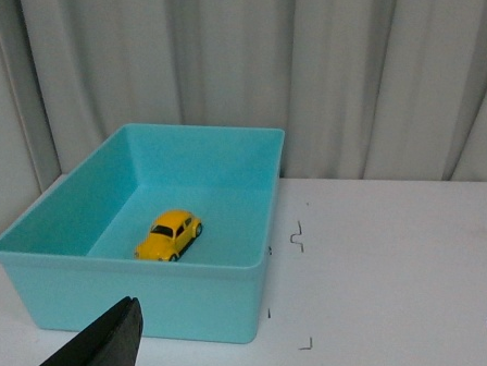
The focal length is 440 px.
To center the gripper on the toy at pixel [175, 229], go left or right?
left
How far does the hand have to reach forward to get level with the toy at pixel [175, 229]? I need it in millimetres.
337 mm
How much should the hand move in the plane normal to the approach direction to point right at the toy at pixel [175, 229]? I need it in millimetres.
115 mm left, 196 mm down
